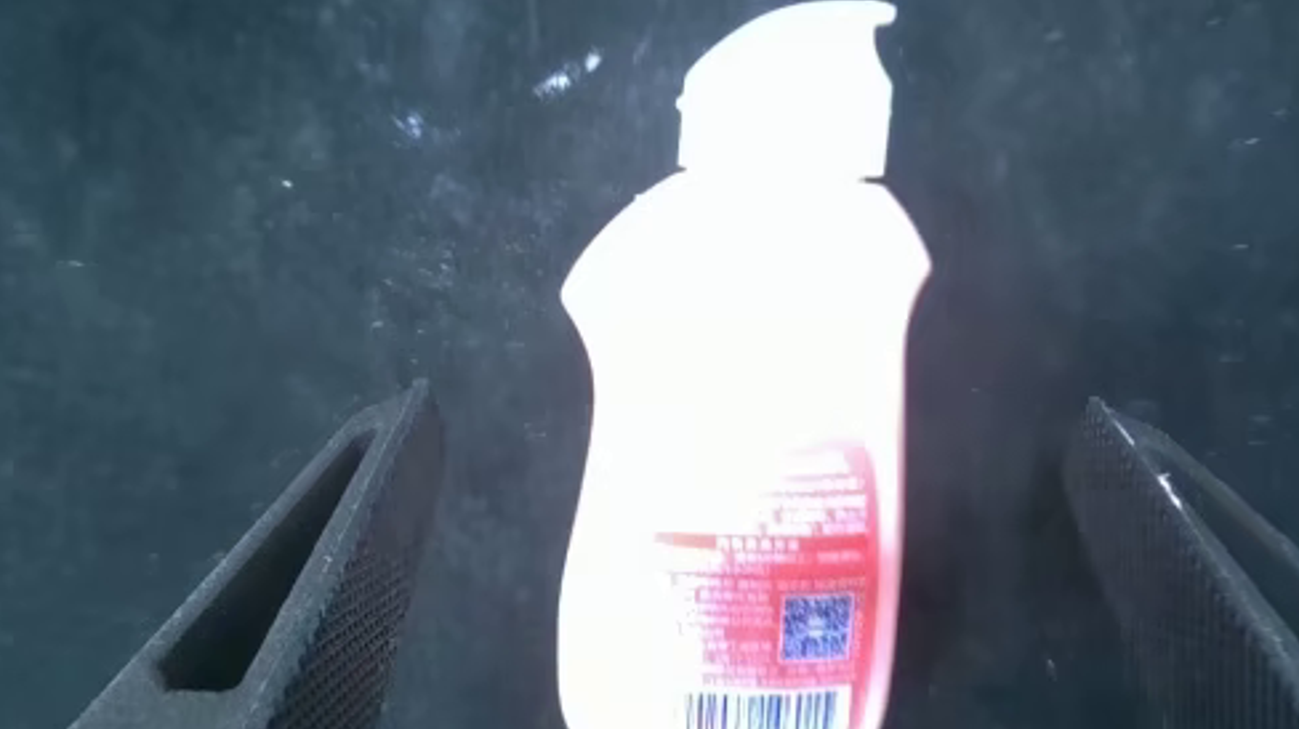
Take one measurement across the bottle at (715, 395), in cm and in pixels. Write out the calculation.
Real size ~ 4.4 cm
Opposite edges: (594, 394), (900, 397)
Size in pixels = sqrt((900 - 594)**2 + (397 - 394)**2) = 306 px
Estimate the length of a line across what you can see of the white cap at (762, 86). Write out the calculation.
Real size ~ 2.7 cm
Opposite edges: (685, 84), (890, 90)
Size in pixels = sqrt((890 - 685)**2 + (90 - 84)**2) = 205 px
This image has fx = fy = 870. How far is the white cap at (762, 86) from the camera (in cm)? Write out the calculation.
Depth = focal length * real size / size in pixels = 870 * 2.7 / 205 = 11.5 cm
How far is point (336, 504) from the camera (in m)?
0.102
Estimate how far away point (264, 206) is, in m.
0.140
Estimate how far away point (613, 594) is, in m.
0.132
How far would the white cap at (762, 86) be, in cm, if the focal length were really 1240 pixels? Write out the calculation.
Depth = focal length * real size / size in pixels = 1240 * 2.7 / 205 = 16.3 cm
